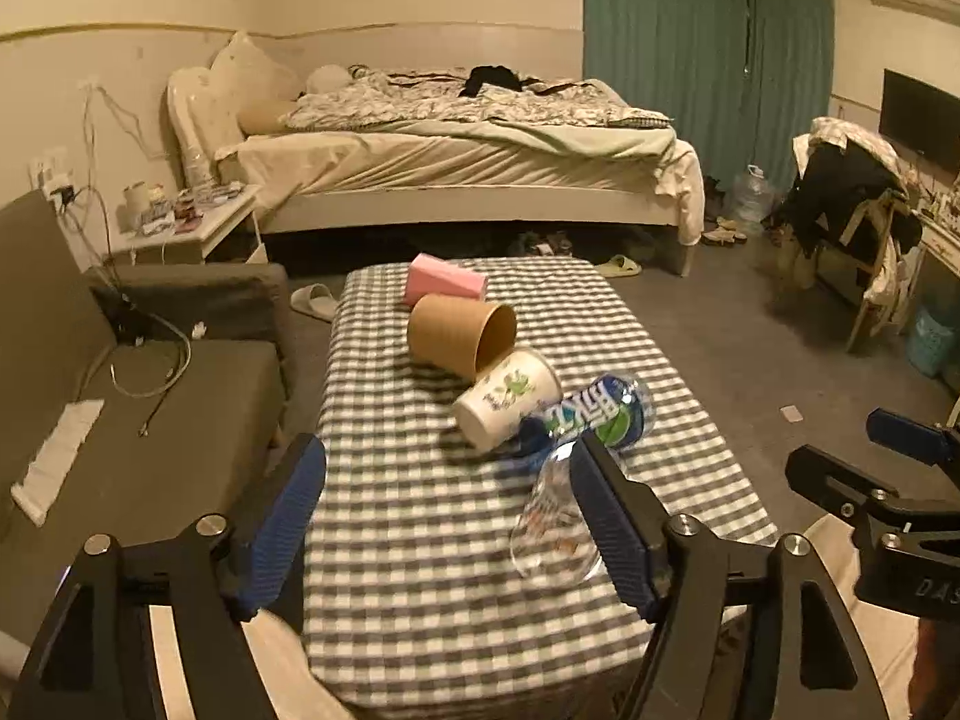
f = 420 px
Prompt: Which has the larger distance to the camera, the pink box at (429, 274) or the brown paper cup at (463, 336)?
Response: pink box

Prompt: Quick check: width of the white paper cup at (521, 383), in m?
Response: 0.052

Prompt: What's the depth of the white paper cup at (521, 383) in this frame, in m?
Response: 0.355

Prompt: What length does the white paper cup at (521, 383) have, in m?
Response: 0.096

